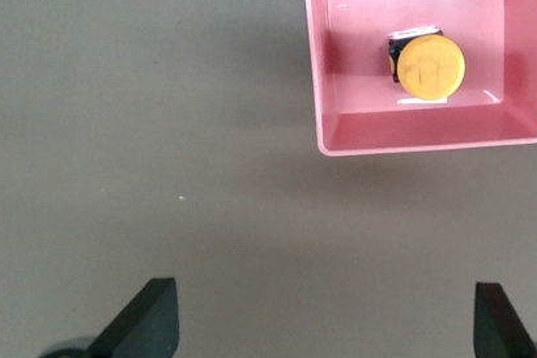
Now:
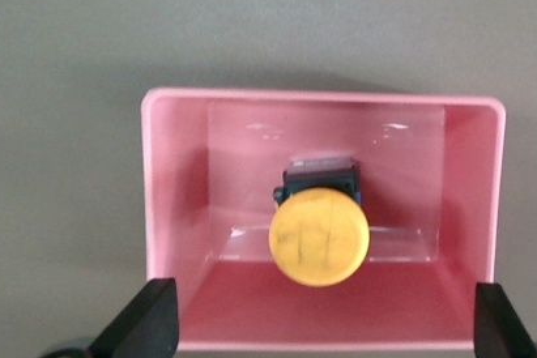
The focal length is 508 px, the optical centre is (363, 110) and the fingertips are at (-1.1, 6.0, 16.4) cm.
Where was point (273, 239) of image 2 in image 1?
[401, 70]
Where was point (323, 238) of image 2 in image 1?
[435, 66]
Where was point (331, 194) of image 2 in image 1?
[437, 37]
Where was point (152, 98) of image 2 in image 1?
out of view
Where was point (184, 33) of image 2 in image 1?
out of view
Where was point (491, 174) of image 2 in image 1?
out of view
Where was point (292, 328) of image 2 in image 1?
[411, 139]
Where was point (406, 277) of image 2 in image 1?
[484, 110]
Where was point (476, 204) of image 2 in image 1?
[534, 49]
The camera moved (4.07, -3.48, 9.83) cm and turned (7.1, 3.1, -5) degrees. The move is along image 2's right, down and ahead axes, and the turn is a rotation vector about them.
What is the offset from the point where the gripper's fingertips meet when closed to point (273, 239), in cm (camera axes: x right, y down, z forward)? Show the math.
Same point in image 1: (401, 70)
Lens distortion: small
Corrected for the turn = (401, 70) rotated by (-7.1, -3.1, 5) degrees = (374, 135)
Disparity in y = 135 − 239 = -104 px
Pixels from centre = 135 − 110 = 25 px
Depth = (focal length × move down − pixels from centre × move ahead) ÷ disparity = (508 × (-3.48) − 25 × 9.83) ÷ (-104) = (-1767.84 − 245.75) ÷ (-104) = -2013.59 ÷ (-104) = 19.4 cm
Right of the camera = (x − centre x) × depth ÷ focal length = (273 − 363) × 19.4 ÷ 508 = -3.4 cm
Down from the camera = (y − centre y) × depth ÷ focal length = (239 − 110) × 19.4 ÷ 508 = 4.9 cm
Offset = (right, down, depth) − fingertips = (-3.4, 4.9, 19.4) − (-1.1, 6.0, 16.4) = (-2.3, -1.1, 3.0) cm
If I closed now, would that point be between the fingertips? no
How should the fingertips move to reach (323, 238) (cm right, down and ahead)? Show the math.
Same point in image 1: (435, 66)
Lens distortion: small
Corrected for the turn = (435, 66) rotated by (-7.1, -3.1, 5) degrees = (408, 134)
Disparity in y = 134 − 238 = -104 px
Pixels from centre = 134 − 110 = 24 px
Depth = (focal length × move down − pixels from centre × move ahead) ÷ disparity = (508 × (-3.48) − 24 × 9.83) ÷ (-104) = (-1767.84 − 235.92) ÷ (-104) = -2003.76 ÷ (-104) = 19.3 cm
Right of the camera = (x − centre x) × depth ÷ focal length = (323 − 363) × 19.3 ÷ 508 = -1.5 cm
Down from the camera = (y − centre y) × depth ÷ focal length = (238 − 110) × 19.3 ÷ 508 = 4.9 cm
Offset = (right, down, depth) − fingertips = (-1.5, 4.9, 19.3) − (-1.1, 6.0, 16.4) = (-0.4, -1.1, 2.9) cm
If I closed now, would that point be between the fingertips? no
